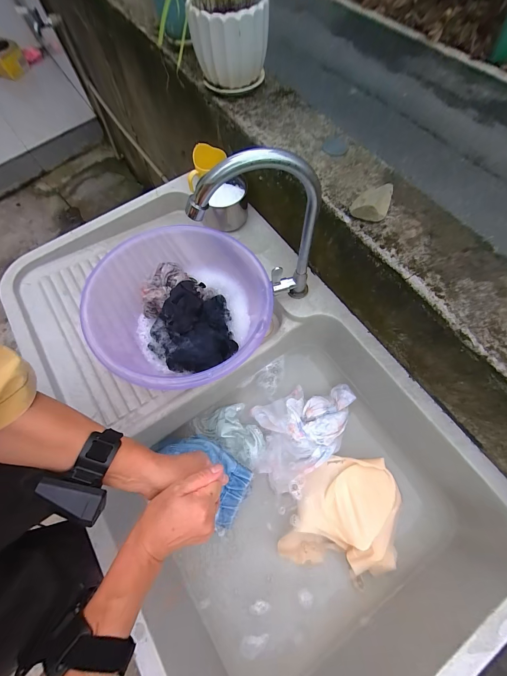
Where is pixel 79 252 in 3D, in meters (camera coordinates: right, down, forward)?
(-0.396, -0.196, 0.617)

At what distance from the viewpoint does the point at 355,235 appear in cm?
40.4

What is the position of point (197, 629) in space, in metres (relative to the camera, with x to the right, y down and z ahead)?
(-0.094, 0.487, 0.453)

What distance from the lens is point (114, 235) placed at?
2.091 feet

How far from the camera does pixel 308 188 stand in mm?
314

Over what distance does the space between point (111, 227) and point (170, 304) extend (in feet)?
1.08

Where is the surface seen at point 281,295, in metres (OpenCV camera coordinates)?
(0.054, -0.083, 0.533)

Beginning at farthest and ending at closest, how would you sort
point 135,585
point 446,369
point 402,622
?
point 402,622, point 446,369, point 135,585

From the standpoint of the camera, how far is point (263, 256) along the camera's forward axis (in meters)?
0.58

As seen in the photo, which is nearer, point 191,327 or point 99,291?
point 191,327

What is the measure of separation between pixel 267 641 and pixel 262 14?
1.01 metres

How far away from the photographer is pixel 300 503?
530 mm

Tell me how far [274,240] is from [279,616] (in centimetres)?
69.9

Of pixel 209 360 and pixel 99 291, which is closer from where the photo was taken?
pixel 209 360

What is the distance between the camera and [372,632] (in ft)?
1.48

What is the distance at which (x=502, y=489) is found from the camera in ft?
1.32

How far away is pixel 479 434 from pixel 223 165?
513mm

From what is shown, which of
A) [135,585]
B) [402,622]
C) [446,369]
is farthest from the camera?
[402,622]

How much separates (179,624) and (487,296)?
664mm

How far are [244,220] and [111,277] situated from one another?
319 millimetres

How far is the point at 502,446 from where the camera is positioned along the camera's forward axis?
38.8 centimetres

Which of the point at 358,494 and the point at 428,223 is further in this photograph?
the point at 358,494

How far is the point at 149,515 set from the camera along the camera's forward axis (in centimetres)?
30.3
